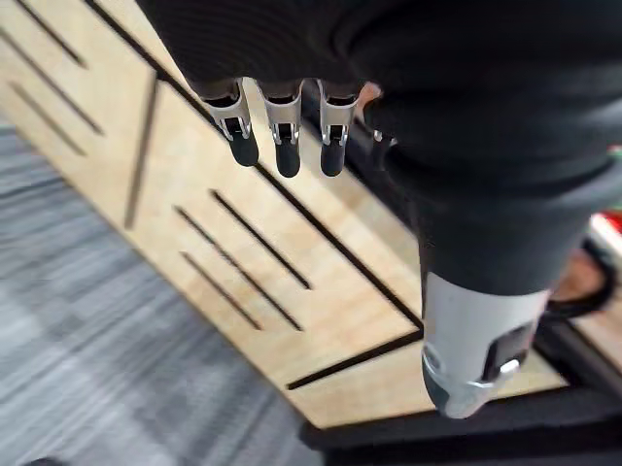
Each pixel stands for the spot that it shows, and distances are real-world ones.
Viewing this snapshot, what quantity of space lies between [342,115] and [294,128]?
0.028 m

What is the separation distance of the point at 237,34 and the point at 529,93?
0.200 feet

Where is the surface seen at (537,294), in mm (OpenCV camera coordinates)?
(48, 12, 65)

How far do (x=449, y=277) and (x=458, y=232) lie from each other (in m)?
0.014

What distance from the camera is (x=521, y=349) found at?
0.078 meters

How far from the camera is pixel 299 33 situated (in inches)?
2.42

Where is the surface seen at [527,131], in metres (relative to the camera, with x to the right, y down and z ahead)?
(0.031, -0.016, 0.044)

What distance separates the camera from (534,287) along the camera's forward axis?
6.4 centimetres

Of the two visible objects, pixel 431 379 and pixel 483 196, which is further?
pixel 431 379

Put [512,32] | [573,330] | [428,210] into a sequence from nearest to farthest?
[512,32] < [428,210] < [573,330]

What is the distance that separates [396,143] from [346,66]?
23 millimetres

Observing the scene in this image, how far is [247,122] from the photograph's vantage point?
14.9 cm

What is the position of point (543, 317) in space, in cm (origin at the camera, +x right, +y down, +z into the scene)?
(20.4, 7.0, 26.9)

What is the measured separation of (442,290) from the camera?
0.074 metres

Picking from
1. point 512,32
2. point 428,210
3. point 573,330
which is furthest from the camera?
point 573,330

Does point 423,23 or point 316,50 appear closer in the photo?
point 423,23

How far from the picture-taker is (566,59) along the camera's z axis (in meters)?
0.038

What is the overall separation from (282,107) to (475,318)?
0.402 ft

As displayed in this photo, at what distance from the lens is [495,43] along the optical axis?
39 millimetres

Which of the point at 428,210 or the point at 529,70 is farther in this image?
the point at 428,210

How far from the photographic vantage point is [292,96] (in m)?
0.138

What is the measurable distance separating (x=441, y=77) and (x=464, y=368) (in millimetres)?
76

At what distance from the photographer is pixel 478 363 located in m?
0.081
